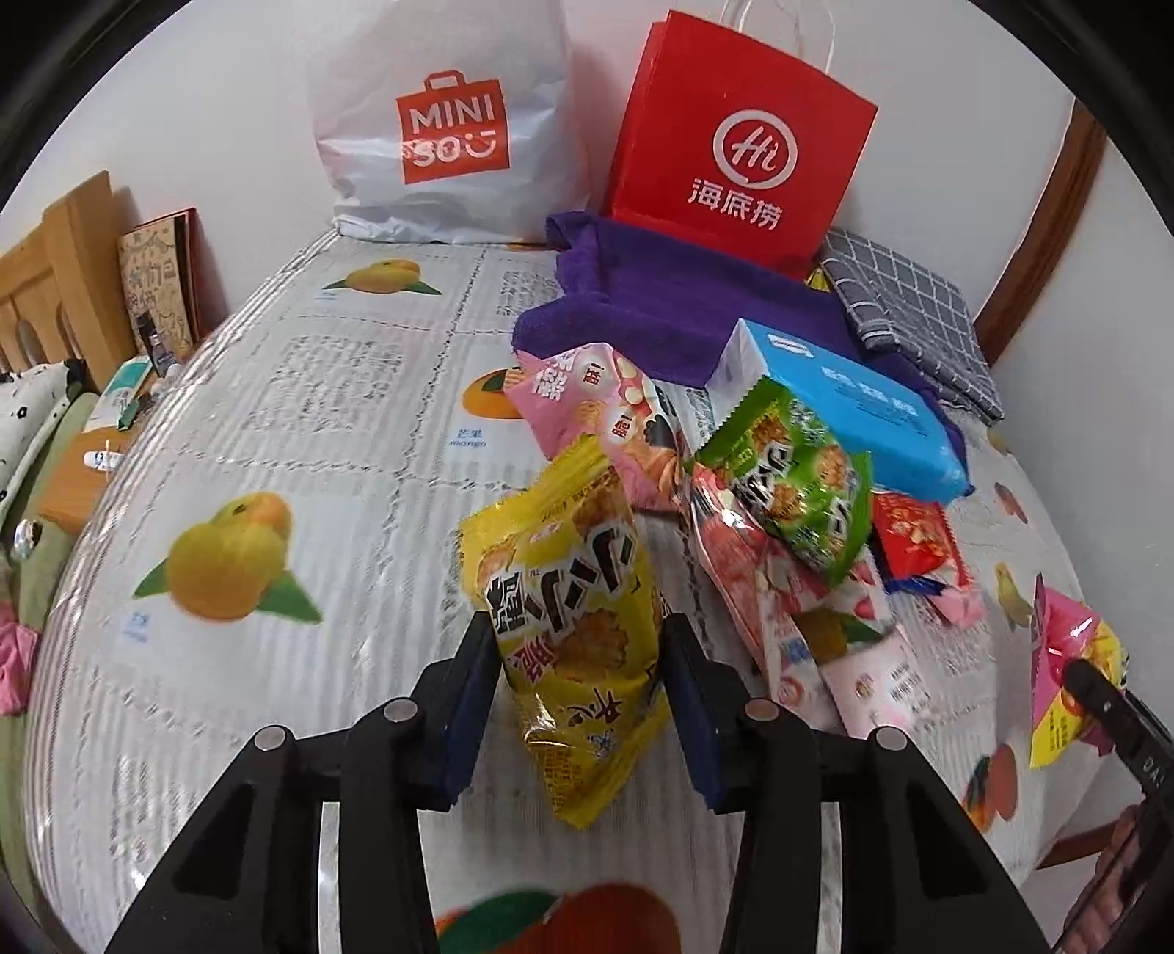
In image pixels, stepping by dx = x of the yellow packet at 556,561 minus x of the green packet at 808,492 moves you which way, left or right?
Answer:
Left
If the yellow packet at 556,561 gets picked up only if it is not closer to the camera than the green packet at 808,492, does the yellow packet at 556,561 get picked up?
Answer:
No
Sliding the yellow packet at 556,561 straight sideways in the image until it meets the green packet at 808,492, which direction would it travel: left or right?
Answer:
Right
